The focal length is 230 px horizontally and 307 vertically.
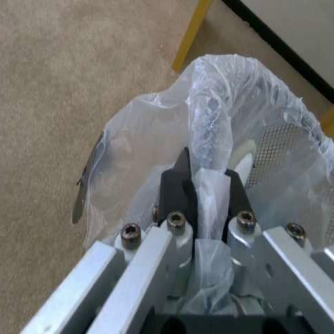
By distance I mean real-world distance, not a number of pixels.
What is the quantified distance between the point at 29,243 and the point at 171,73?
0.501 metres

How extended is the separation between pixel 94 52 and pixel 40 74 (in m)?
0.145

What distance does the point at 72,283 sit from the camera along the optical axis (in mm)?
70

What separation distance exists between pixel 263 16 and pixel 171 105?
1195mm

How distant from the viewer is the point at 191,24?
0.623m

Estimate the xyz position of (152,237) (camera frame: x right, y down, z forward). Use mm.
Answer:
(-5, 19, 83)

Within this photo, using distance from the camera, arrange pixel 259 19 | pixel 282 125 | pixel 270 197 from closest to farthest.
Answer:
pixel 282 125 → pixel 270 197 → pixel 259 19

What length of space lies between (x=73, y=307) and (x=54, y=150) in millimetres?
424

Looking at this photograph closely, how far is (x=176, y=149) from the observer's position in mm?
158

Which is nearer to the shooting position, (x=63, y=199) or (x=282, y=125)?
(x=282, y=125)

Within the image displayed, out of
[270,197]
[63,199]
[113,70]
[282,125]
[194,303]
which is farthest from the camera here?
[113,70]

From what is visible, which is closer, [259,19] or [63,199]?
[63,199]

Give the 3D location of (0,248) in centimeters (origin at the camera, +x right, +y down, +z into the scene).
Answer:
(-25.0, 9.2, 34.2)

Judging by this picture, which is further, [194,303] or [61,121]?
[61,121]

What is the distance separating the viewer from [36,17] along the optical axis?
55.5 centimetres

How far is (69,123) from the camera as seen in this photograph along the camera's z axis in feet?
1.553

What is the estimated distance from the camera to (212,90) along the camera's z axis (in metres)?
0.120

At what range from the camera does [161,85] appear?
642mm

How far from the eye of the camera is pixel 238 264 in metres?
0.092

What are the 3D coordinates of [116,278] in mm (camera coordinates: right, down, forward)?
(-18, 30, 81)

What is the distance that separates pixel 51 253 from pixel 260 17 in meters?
1.206

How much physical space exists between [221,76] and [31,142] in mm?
412

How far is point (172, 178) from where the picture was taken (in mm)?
116
